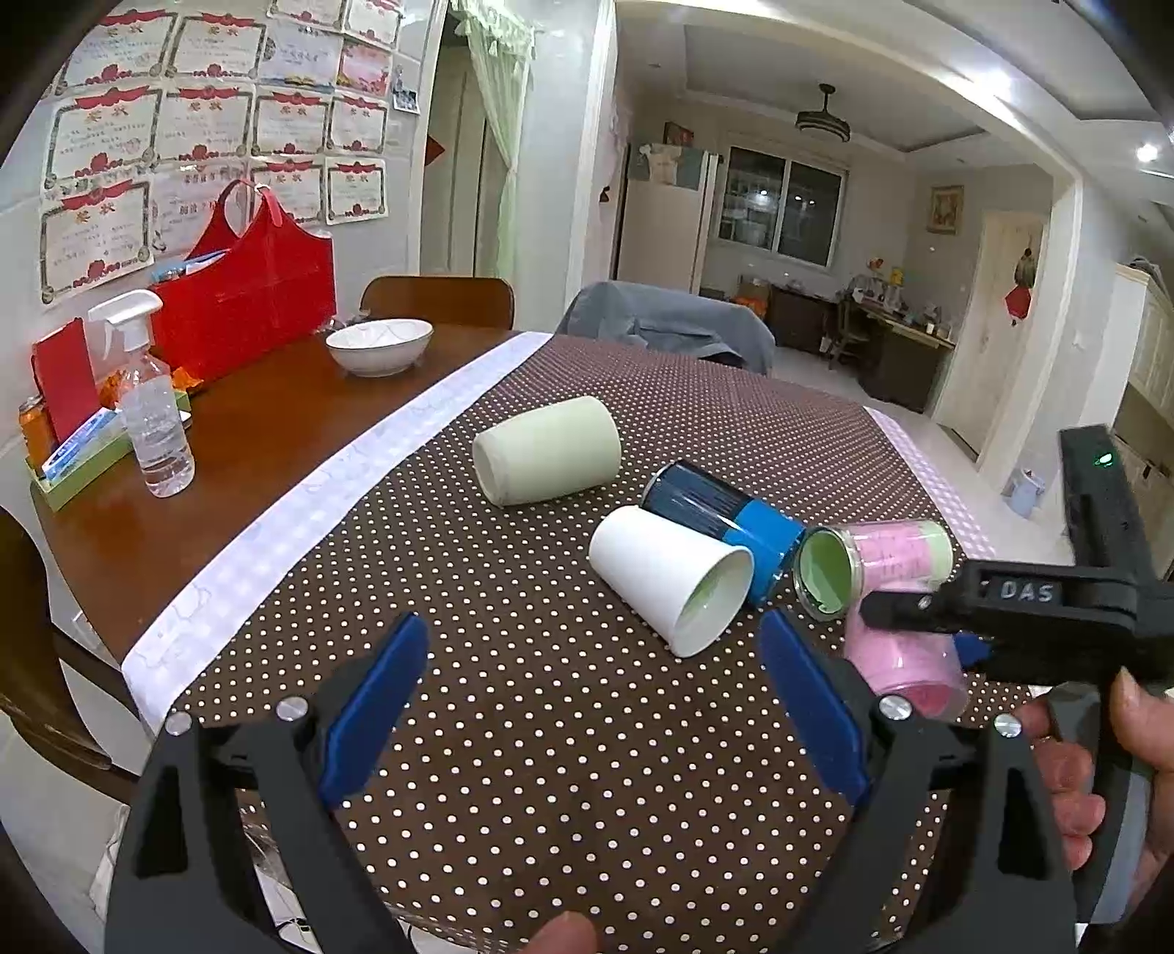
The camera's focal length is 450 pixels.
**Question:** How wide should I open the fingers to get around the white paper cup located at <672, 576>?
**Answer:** Around 2.4 inches, I'd say.

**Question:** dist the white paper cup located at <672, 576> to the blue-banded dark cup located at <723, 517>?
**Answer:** 2.7 inches or so.

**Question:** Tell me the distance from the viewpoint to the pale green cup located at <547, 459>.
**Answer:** The camera is 13.3 inches from the pale green cup located at <547, 459>.

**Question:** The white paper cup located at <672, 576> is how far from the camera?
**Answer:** Maybe 9.2 inches.

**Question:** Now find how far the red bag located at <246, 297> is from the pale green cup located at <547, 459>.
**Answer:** It comes to 28.0 inches.

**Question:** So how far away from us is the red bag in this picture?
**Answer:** Maybe 22.8 inches.

